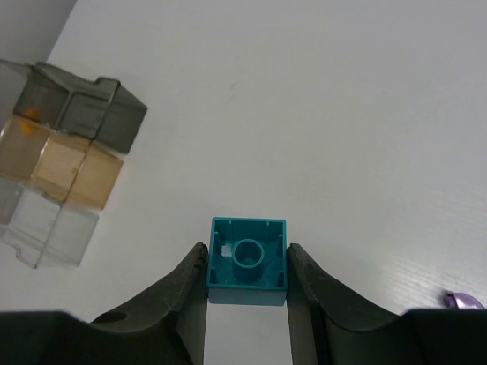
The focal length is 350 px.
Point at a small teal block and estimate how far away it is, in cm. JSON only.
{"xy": [246, 274], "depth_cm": 13.6}
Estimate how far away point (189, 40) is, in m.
0.477
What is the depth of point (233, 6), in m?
0.466
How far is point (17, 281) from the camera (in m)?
0.474
